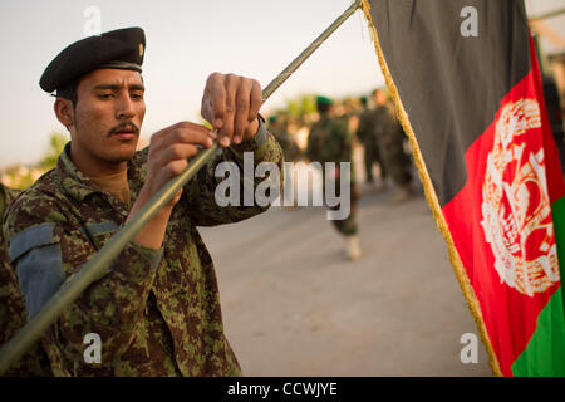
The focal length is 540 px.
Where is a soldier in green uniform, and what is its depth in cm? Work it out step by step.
Location: (109, 194)
Endpoints: (129, 374), (137, 28)
Apparent size = √((137 − 129)² + (374 − 28)²) = 346 px
True size ≈ 76.2 cm
Depth = focal length × true size ÷ apparent size = 540 × 76.2 ÷ 346 = 118.9 cm
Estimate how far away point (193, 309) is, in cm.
125.7
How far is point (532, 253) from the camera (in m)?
1.471
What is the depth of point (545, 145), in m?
1.524
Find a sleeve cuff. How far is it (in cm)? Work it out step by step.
Location: (150, 254)
Endpoints: (129, 243), (160, 261)
Apparent size = √((160 − 129)² + (261 − 243)²) = 36 px
True size ≈ 6.7 cm
Depth = focal length × true size ÷ apparent size = 540 × 6.7 ÷ 36 = 100.5 cm
